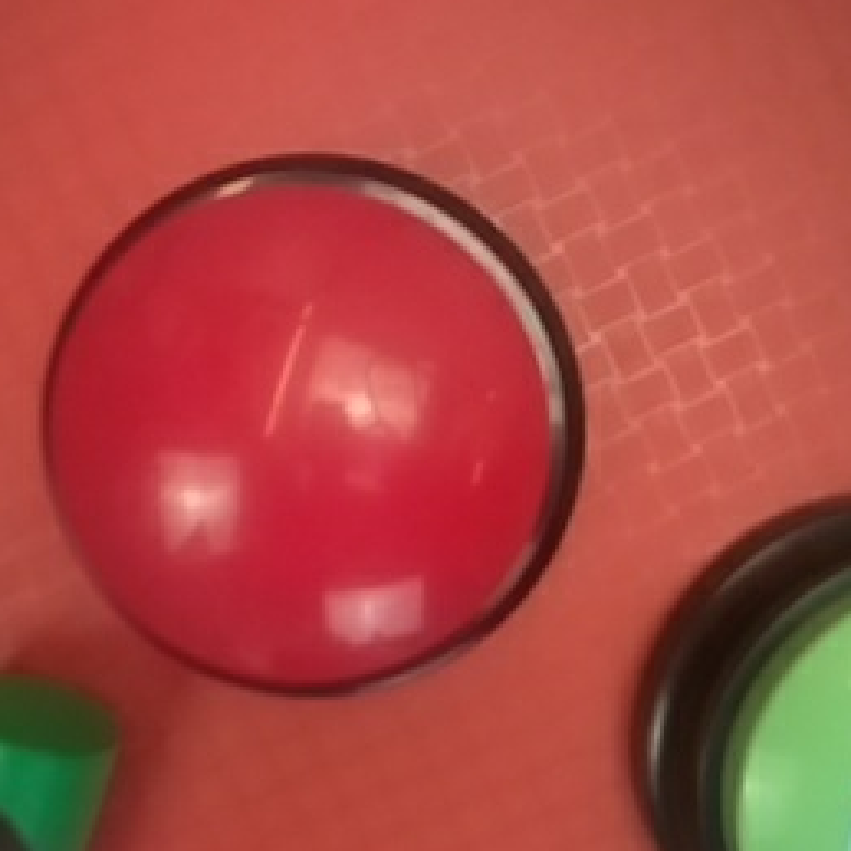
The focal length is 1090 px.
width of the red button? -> about 7.8 centimeters
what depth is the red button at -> about 14.8 centimeters
